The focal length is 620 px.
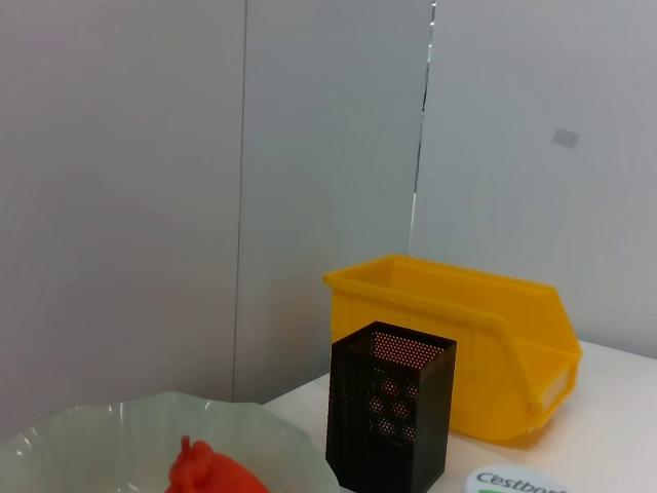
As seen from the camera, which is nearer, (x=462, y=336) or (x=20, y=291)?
(x=20, y=291)

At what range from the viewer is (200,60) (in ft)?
1.707

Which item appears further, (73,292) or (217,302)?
(217,302)

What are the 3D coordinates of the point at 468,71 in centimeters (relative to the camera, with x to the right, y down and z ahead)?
(20.0, -24.2, 85.8)

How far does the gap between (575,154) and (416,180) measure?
216 millimetres

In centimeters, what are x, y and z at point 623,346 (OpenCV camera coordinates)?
(39.6, 12.9, 82.9)

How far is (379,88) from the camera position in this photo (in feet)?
2.541

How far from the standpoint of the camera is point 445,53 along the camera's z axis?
86.9cm

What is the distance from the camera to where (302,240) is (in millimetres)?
689

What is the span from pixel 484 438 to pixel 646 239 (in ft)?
1.335

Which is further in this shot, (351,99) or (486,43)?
(486,43)

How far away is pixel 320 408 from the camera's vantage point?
1.938 ft

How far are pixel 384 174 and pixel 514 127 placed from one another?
0.613 feet

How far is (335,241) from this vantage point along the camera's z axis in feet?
2.460

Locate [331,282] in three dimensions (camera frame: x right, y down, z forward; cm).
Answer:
(0.9, 3.3, 59.7)

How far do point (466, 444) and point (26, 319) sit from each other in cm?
36.5

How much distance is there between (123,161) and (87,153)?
0.102 feet

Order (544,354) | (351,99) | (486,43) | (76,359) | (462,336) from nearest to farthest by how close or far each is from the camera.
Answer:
1. (76,359)
2. (462,336)
3. (544,354)
4. (351,99)
5. (486,43)

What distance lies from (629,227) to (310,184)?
0.421 metres

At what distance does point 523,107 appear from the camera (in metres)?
0.833

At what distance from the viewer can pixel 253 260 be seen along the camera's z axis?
0.621m

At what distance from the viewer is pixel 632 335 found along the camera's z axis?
2.693ft

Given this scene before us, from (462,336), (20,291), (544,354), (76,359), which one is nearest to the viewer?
(20,291)
